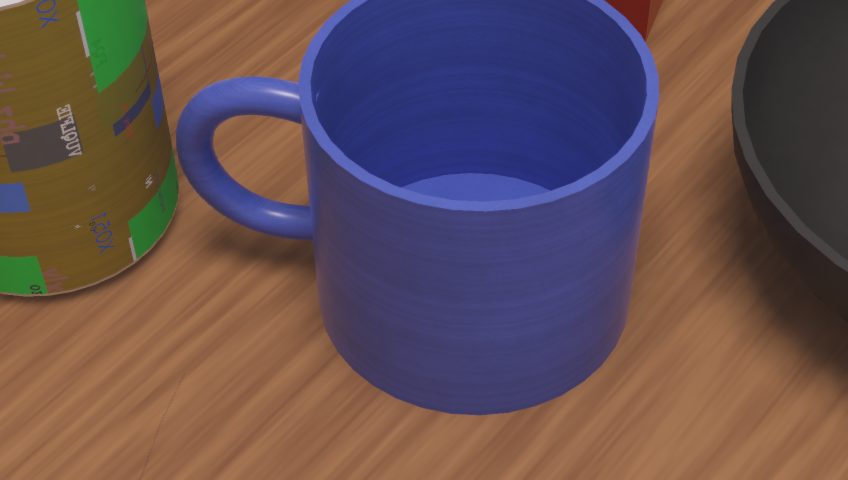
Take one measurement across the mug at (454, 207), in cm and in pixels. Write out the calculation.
Real size ~ 11.8 cm
Endpoints: (212, 207), (643, 207)
Size in pixels = 643 - 212 = 431 px
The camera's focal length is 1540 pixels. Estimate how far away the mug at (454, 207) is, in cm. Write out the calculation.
Depth = focal length * real size / size in pixels = 1540 * 11.8 / 431 = 42.2 cm
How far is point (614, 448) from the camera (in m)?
0.40
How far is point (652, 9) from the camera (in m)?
0.50
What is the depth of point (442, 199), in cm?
34.8
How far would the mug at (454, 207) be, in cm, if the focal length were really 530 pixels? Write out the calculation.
Depth = focal length * real size / size in pixels = 530 * 11.8 / 431 = 14.5 cm
